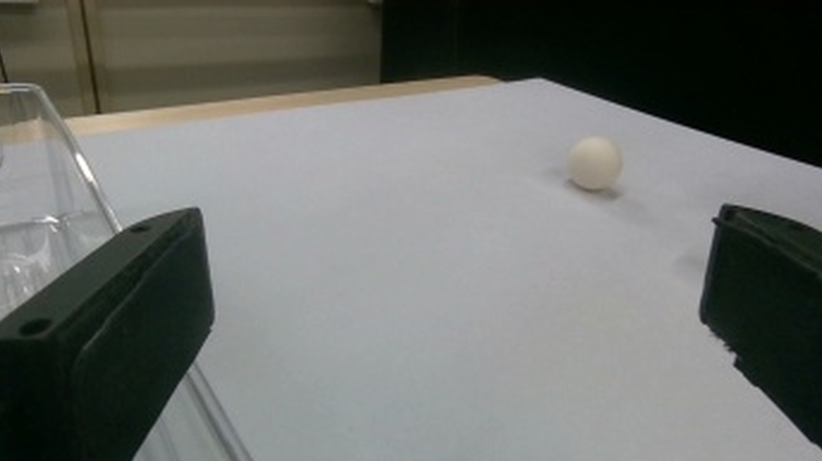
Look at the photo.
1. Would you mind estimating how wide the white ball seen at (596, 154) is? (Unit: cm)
About 3.7 cm
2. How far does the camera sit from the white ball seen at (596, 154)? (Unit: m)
About 0.374 m
